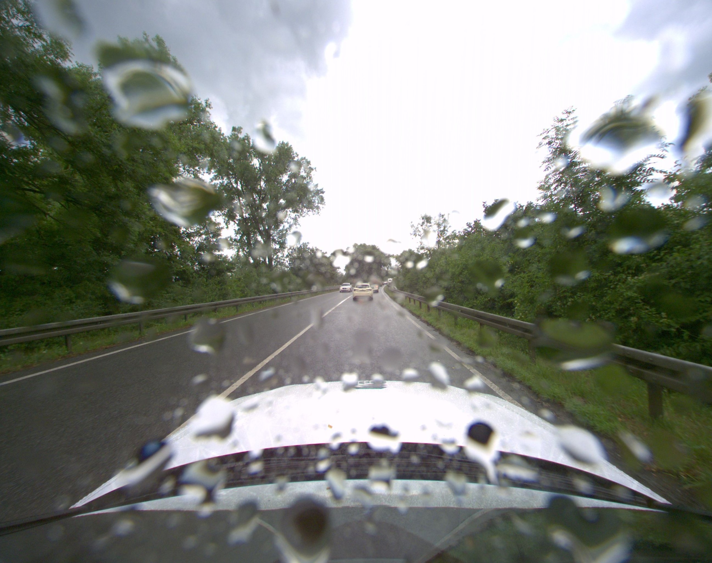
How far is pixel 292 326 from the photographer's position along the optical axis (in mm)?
9358

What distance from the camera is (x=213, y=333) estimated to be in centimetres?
847

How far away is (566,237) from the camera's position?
605cm

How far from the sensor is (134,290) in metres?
11.2

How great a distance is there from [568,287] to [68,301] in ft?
47.1

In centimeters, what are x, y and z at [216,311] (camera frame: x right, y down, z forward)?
(-794, 170, 1459)

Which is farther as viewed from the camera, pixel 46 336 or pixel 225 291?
pixel 225 291

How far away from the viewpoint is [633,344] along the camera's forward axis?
4.67 m

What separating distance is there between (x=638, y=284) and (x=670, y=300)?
510 millimetres

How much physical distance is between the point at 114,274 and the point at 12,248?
3468mm

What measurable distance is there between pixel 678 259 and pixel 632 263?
1030 millimetres

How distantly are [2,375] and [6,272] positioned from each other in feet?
24.7

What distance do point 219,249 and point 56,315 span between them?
11.5 metres

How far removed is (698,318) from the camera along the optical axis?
13.5 feet

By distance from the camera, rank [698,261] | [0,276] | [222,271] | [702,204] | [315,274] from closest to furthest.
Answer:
[698,261] → [702,204] → [0,276] → [222,271] → [315,274]

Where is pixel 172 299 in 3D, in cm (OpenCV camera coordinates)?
(-864, 88, 1218)

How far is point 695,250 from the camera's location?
12.7ft

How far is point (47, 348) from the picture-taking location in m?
6.50

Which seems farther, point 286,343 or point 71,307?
point 71,307

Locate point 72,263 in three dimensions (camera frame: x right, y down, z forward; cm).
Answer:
(-1101, -62, 1019)

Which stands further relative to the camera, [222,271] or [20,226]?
[222,271]

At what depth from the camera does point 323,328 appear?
349 inches

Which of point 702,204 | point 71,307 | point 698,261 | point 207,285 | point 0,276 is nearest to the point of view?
point 698,261
